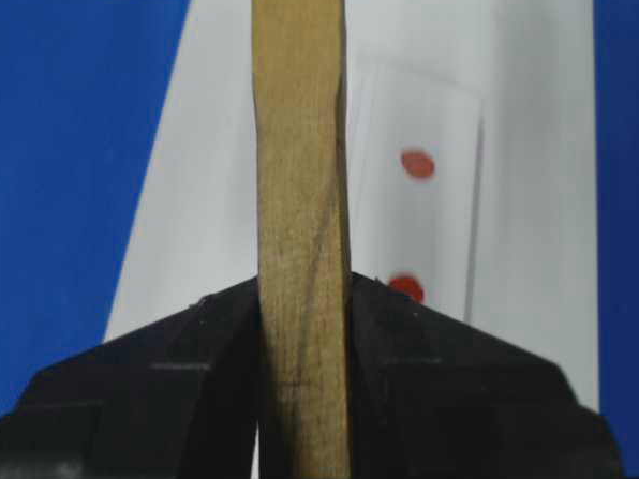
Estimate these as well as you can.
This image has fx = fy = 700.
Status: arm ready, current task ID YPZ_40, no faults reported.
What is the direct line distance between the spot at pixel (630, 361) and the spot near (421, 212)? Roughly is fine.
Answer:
13 cm
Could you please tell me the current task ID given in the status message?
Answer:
The current task ID is YPZ_40.
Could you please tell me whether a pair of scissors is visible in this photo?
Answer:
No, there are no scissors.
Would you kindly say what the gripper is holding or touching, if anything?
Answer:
The gripper appears to be holding a long, light-brown bar that looks like wood.
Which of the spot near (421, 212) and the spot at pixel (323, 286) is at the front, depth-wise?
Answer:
the spot at pixel (323, 286)
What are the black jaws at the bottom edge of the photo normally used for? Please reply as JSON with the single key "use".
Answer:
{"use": "grasping and holding objects"}
